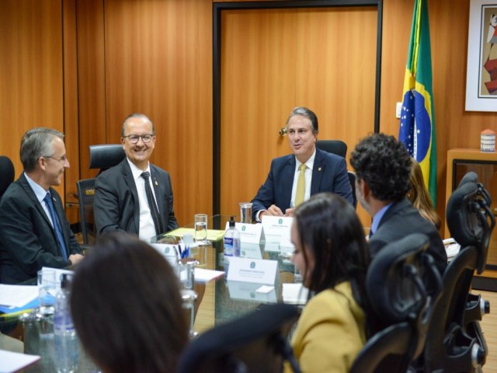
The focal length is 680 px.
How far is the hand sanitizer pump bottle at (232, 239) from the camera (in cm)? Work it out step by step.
Edge pixels: (232, 216), (224, 267)
Physical size ≈ 24.8 cm
Apparent size = √((232 - 224)² + (267 - 216)²) = 52 px
Depth = focal length · physical size / apparent size = 680 · 24.8 / 52 = 324.3 cm
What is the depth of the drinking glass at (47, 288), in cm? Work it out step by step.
Edge pixels: (45, 267), (48, 314)
Physical size ≈ 17.1 cm
Apparent size = √((48 - 45)² + (314 - 267)²) = 47 px
Depth = focal length · physical size / apparent size = 680 · 17.1 / 47 = 247.4 cm
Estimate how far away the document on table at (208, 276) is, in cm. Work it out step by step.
Edge pixels: (194, 271), (223, 275)
Physical size ≈ 12.4 cm
Apparent size = √((223 - 194)² + (275 - 271)²) = 29 px
Depth = focal length · physical size / apparent size = 680 · 12.4 / 29 = 290.8 cm
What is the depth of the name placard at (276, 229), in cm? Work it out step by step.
Edge pixels: (261, 223), (291, 223)
Physical size ≈ 16.1 cm
Apparent size = 291 - 261 = 30 px
Depth = focal length · physical size / apparent size = 680 · 16.1 / 30 = 364.9 cm
